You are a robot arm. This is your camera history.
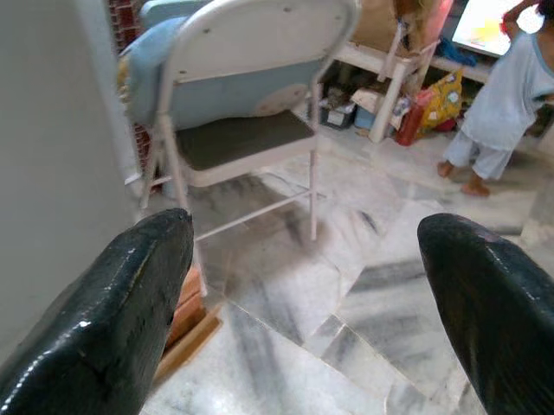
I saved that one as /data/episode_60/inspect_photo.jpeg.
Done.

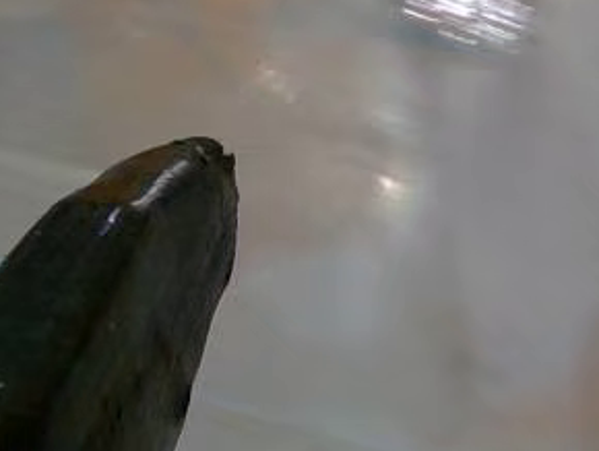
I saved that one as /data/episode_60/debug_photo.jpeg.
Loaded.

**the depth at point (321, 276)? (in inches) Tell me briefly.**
Roughly 8.3 inches from the viewpoint.

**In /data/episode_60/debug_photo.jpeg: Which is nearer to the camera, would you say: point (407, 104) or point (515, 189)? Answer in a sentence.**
It looks like point (515, 189) is nearer.

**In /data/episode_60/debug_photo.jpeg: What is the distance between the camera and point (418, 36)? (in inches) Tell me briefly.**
Maybe 12.2 inches.

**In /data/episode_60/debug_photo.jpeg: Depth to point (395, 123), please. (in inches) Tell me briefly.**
Maybe 10.5 inches.

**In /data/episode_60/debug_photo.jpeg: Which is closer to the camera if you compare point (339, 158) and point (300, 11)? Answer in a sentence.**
Point (339, 158) sits closer.

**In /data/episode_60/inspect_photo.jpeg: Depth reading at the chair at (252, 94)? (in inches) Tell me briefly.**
Depth: 32.3 inches.

